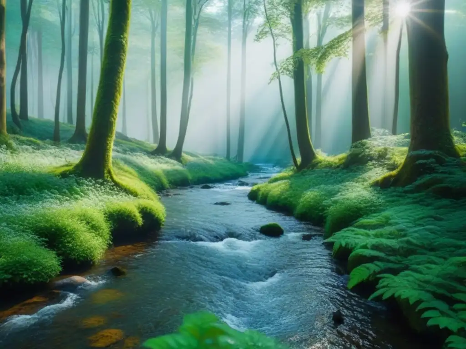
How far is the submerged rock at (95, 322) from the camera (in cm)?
419.1
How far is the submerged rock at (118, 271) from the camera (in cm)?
588.3
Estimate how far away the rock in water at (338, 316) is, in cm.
433.6
